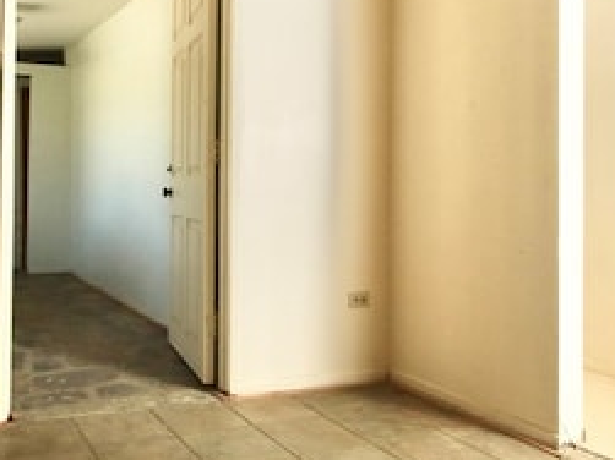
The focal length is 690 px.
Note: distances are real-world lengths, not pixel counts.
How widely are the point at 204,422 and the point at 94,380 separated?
78 centimetres

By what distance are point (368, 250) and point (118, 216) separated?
2.84 metres

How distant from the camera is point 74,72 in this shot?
694 centimetres

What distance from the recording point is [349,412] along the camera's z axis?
10.1 ft

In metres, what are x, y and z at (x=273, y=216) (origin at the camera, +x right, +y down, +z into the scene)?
(-0.18, -0.07, 3.25)

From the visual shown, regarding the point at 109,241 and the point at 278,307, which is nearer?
the point at 278,307

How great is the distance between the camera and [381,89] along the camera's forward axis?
3500 mm

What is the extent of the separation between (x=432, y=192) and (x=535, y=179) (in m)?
0.58

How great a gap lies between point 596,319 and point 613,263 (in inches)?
12.5

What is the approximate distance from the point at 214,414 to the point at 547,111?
181 centimetres

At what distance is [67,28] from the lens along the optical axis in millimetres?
6025

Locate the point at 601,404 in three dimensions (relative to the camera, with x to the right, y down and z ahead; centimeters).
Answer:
(129, 77, 335)

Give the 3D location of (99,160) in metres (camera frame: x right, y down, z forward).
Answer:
(-1.94, -0.65, 6.17)

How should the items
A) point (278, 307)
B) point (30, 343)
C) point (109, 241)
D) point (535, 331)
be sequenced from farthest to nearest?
point (109, 241), point (30, 343), point (278, 307), point (535, 331)

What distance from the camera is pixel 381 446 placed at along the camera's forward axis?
8.89 ft

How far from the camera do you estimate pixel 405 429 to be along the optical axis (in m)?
2.91

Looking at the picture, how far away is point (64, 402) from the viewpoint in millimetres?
2991

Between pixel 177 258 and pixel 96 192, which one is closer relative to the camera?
pixel 177 258

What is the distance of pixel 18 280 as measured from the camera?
6.36 meters

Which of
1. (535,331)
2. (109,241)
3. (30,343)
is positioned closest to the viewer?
(535,331)

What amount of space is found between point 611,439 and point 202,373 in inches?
68.1

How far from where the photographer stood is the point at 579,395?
282 centimetres

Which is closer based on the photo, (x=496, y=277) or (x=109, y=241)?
(x=496, y=277)
